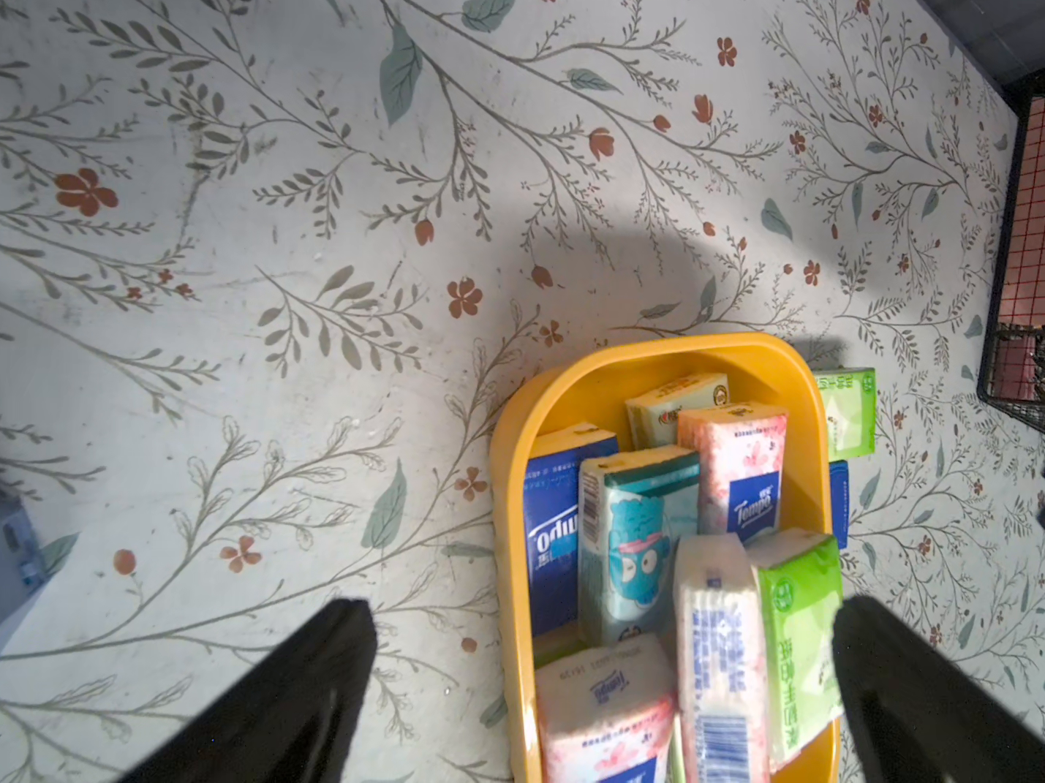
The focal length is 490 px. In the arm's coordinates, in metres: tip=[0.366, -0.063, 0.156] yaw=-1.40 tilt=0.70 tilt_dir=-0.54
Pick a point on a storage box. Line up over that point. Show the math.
Storage box: pixel (509, 483)
Where the gripper would land: (444, 480)
Offset right in the picture: about 0.007 m
Offset up in the picture: about 0.010 m
Picture right, in the arm's axes = (cos(yaw), sin(yaw)) = (cos(-1.40), sin(-1.40)) = (0.170, -0.985)
Picture up, in the arm's axes = (-sin(yaw), cos(yaw)) = (0.985, 0.170)
Move = offset right * picture right + offset up * picture up = 0.007 * (0.170, -0.985) + 0.010 * (0.985, 0.170) = (0.011, -0.005) m
Goal = tip + move = (0.366, -0.063) + (0.011, -0.005) = (0.377, -0.068) m
Distance to move = sqrt(0.011^2 + (-0.005)^2) = 0.012 m
Already lined up (within 0.02 m)? 0.012 < 0.02, so yes
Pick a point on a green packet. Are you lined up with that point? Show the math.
Green packet: pixel (847, 412)
Where the gripper would land: (444, 480)
Offset right in the picture: about 0.234 m
Offset up in the picture: about 0.019 m
Picture right, in the arm's axes = (cos(yaw), sin(yaw)) = (cos(-1.40), sin(-1.40)) = (0.170, -0.985)
Picture up, in the arm's axes = (-sin(yaw), cos(yaw)) = (0.985, 0.170)
Move = offset right * picture right + offset up * picture up = 0.234 * (0.170, -0.985) + 0.019 * (0.985, 0.170) = (0.058, -0.227) m
Goal = tip + move = (0.366, -0.063) + (0.058, -0.227) = (0.424, -0.290) m
Distance to move = sqrt(0.058^2 + (-0.227)^2) = 0.234 m
Lined up (within 0.02 m)? 0.234 >= 0.02, so no
